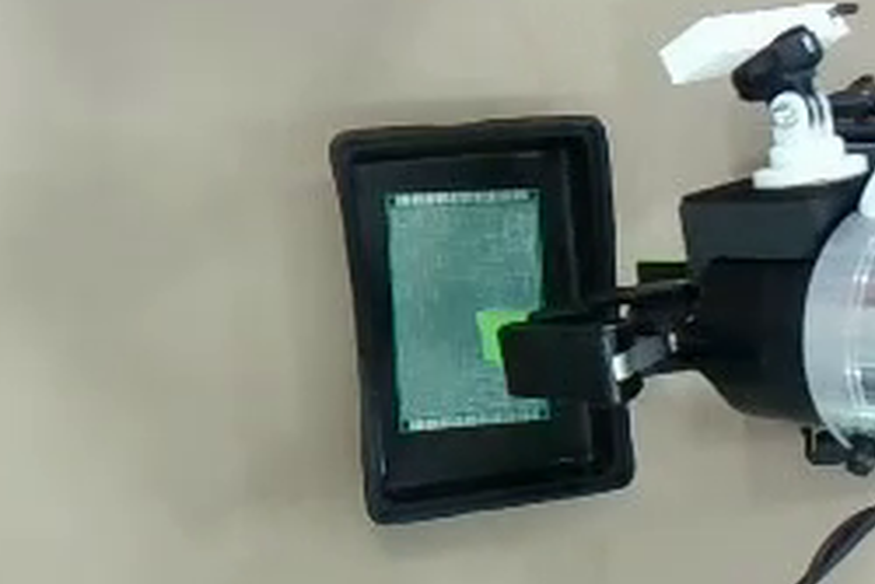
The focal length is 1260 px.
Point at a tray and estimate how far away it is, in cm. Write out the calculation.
Position in the image: (376, 361)
Edge pixels: (466, 122), (505, 505)
Size in pixels = sqrt((505 - 466)^2 + (505 - 122)^2) = 385 px
Physical size: about 18.9 cm
Depth = focal length * physical size / size in pixels = 1260 * 18.9 / 385 = 61.9 cm
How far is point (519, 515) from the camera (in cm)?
66.2
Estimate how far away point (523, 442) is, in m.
0.655
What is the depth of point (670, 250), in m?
0.663
